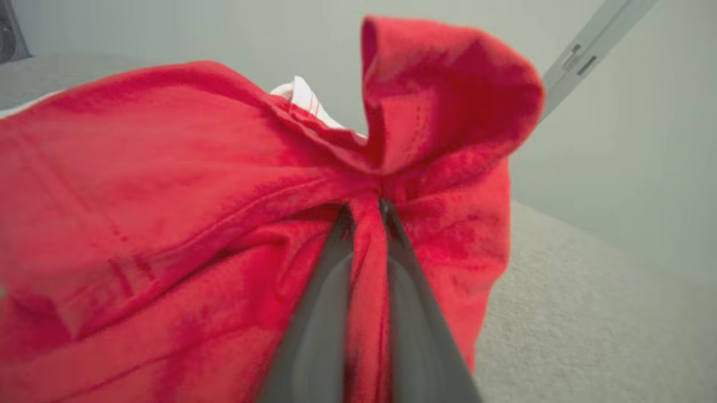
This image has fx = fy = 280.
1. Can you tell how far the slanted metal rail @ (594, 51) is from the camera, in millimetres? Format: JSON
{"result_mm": 385}
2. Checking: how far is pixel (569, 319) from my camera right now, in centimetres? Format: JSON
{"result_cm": 17.0}
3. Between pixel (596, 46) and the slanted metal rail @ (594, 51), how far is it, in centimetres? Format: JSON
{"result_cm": 0.7}
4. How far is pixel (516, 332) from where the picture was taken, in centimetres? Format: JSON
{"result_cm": 14.8}
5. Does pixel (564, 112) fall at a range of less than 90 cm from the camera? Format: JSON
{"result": true}
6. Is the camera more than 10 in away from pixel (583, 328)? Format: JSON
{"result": false}
